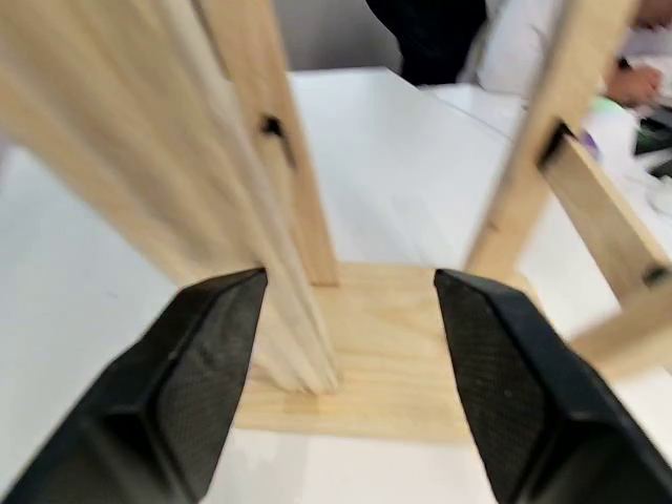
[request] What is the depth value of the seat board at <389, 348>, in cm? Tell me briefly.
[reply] Seen from the camera, the seat board at <389, 348> lies at a depth of 25.4 cm.
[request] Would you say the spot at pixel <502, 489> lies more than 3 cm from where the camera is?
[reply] Yes
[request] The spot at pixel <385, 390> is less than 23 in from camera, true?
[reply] Yes
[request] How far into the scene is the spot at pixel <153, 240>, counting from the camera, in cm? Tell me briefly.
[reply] The z-distance from the camera to the spot at pixel <153, 240> is 9.3 cm.
